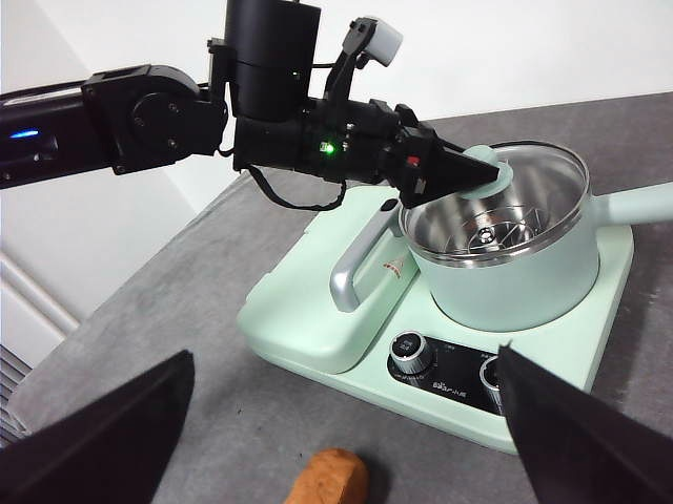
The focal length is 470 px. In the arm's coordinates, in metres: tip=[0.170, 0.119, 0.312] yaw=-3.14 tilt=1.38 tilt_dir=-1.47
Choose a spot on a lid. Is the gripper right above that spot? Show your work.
Lid: pixel (477, 228)
Spot straight below the gripper: below the image
Error right in the image ≈ 0.051 m
Error up in the image ≈ 0.261 m
Image right, in the arm's axes = (cos(yaw), sin(yaw)) = (cos(-3.14), sin(-3.14)) = (-1.000, -0.002)
Image up, in the arm's axes = (-sin(yaw), cos(yaw)) = (0.002, -1.000)
Move = error right · image right + error up · image up = 0.051 · (-1.000, -0.002) + 0.261 · (0.002, -1.000) = (-0.050, -0.261) m
Goal = tip + move = (0.170, 0.119) + (-0.050, -0.261) = (0.120, -0.142) m
Length of the move = √((-0.050)² + (-0.261)²) = 0.266 m
Lined up (within 0.02 m)? 0.266 ≥ 0.02, so no
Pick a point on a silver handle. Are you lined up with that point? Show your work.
Silver handle: pixel (342, 288)
Spot straight below the gripper: below the image
Error right in the image ≈ -0.083 m
Error up in the image ≈ 0.266 m
Image right, in the arm's axes = (cos(yaw), sin(yaw)) = (cos(-3.14), sin(-3.14)) = (-1.000, -0.002)
Image up, in the arm's axes = (-sin(yaw), cos(yaw)) = (0.002, -1.000)
Move = error right · image right + error up · image up = -0.083 · (-1.000, -0.002) + 0.266 · (0.002, -1.000) = (0.084, -0.266) m
Goal = tip + move = (0.170, 0.119) + (0.084, -0.266) = (0.254, -0.147) m
Length of the move = √(0.084² + (-0.266)²) = 0.279 m
Lined up (within 0.02 m)? 0.279 ≥ 0.02, so no
